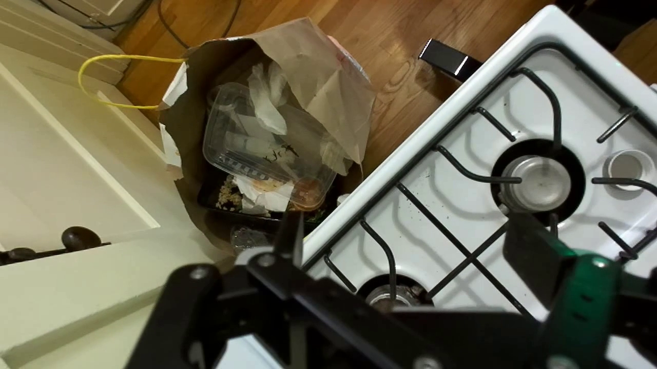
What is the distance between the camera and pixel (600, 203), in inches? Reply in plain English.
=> The range from the camera to pixel (600, 203) is 16.5 in.
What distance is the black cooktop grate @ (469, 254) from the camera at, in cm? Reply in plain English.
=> Looking through the camera, the black cooktop grate @ (469, 254) is about 43.7 cm away.
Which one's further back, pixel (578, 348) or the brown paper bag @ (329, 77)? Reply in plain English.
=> Of the pair pixel (578, 348) and the brown paper bag @ (329, 77), the one farther out is the brown paper bag @ (329, 77).
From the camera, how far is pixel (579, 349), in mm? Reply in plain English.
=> Pixel (579, 349) lies at roughly 73 mm from the camera.
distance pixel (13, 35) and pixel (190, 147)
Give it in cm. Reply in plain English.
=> As the crow flies, pixel (13, 35) to pixel (190, 147) is 90.3 cm.
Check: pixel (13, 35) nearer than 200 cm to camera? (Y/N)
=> Y
